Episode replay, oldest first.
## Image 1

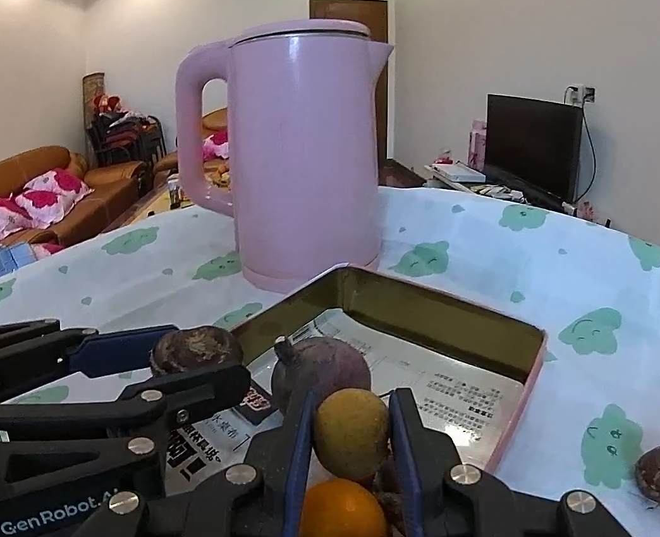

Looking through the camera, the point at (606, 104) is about 1.25 meters away.
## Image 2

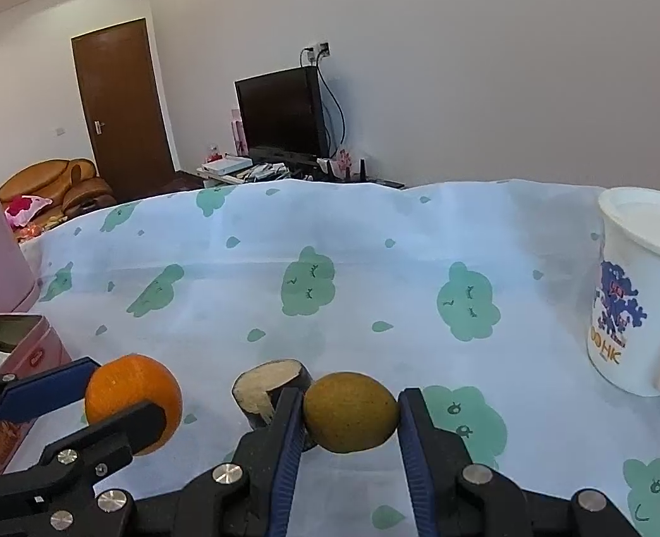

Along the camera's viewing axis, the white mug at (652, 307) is 0.14 meters out.
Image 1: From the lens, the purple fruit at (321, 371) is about 0.18 meters away.
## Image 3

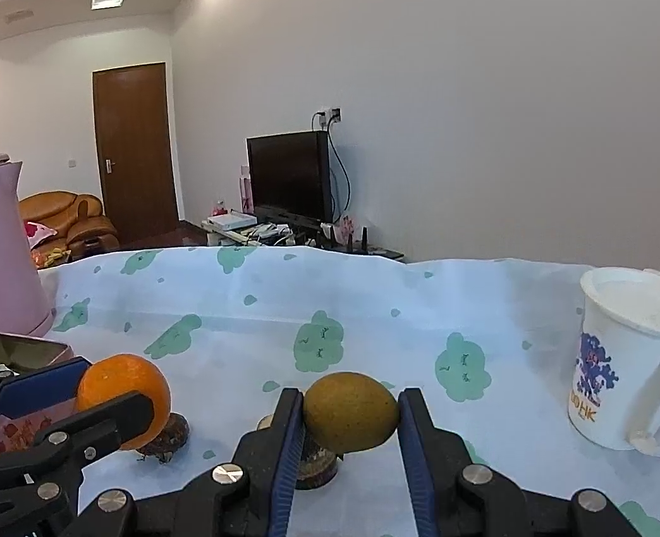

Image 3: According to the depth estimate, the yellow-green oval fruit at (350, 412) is 0.11 meters from the camera.
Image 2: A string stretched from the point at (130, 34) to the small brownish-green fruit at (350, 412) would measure 4.74 meters.
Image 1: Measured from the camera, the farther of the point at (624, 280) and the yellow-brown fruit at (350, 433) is the point at (624, 280).
